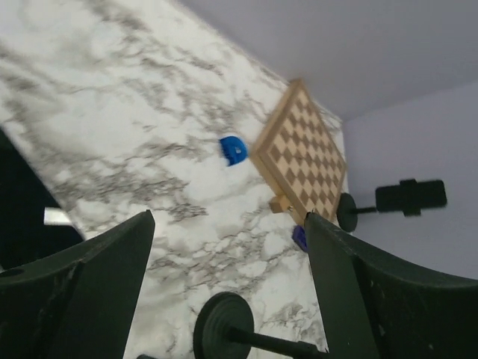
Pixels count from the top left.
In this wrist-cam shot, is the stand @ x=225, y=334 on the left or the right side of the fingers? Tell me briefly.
Relative to the gripper, the stand @ x=225, y=334 is on the left.

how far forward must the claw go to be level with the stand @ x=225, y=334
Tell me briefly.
The approach-axis offset between the TCP and the stand @ x=225, y=334 is 1.8 centimetres.

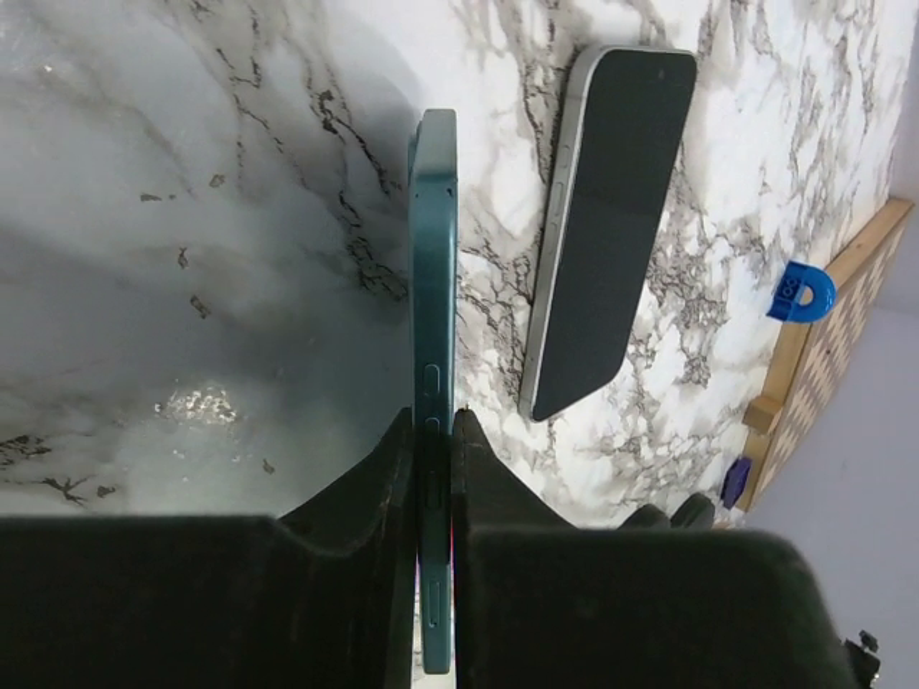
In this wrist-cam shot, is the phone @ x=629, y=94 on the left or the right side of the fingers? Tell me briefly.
Relative to the gripper, the phone @ x=629, y=94 is on the right.

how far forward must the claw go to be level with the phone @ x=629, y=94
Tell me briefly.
The approach-axis offset between the TCP and the phone @ x=629, y=94 is 10.8 centimetres.

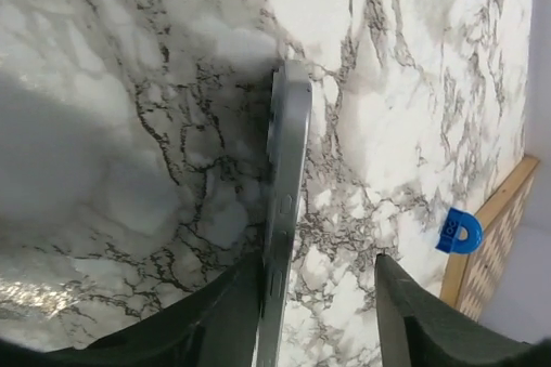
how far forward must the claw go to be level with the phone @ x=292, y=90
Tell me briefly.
The approach-axis offset between the TCP and the phone @ x=292, y=90 is 3.6 centimetres.

